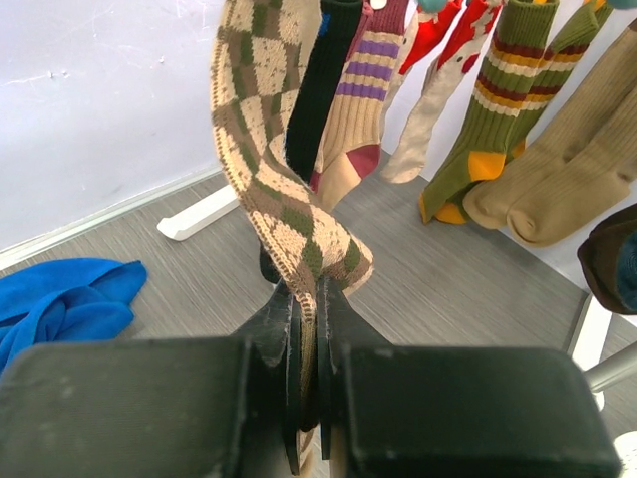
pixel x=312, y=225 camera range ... 13cm.
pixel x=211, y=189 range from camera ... 60cm.
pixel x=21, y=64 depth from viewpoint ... 41cm.
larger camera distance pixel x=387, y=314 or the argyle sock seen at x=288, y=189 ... Pixel x=387, y=314.
